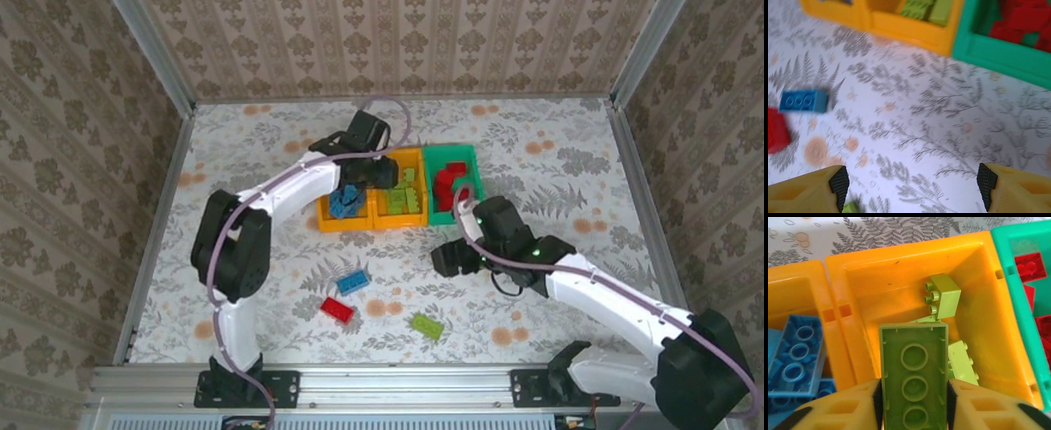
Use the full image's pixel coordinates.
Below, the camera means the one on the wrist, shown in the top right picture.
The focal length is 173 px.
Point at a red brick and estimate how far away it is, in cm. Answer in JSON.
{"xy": [776, 131], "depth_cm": 24.2}
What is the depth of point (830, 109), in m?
0.25
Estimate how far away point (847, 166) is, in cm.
22.0
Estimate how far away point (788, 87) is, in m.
0.28
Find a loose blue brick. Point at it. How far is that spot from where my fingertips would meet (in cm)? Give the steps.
Where the fingertips would meet: at (913, 172), depth ≈ 9.3 cm
Loose blue brick: at (803, 101), depth ≈ 23.6 cm
Forward = object depth − fingertip depth = 23.6 − 9.3 = 14.3 cm
Right of the fingertips ≈ -14.9 cm
Down from the fingertips ≈ -4.2 cm
Distance = √(forward² + right² + down²) = √(14.3² + (-14.9)² + (-4.2)²) = 21.1 cm
